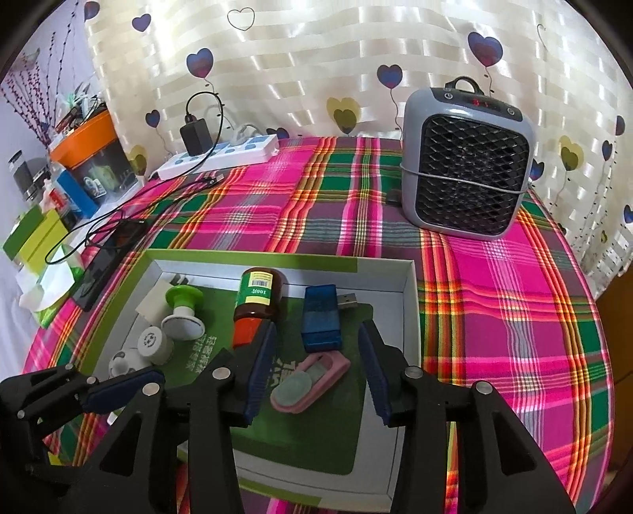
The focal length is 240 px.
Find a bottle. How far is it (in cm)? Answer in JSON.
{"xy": [257, 305], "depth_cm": 14.6}
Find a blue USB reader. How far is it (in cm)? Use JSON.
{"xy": [321, 315], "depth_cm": 13.7}
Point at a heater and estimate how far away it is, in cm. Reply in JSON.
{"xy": [467, 166], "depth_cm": 15.0}
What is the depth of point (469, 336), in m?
0.141
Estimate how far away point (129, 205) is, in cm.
37.3
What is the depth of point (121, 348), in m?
0.163
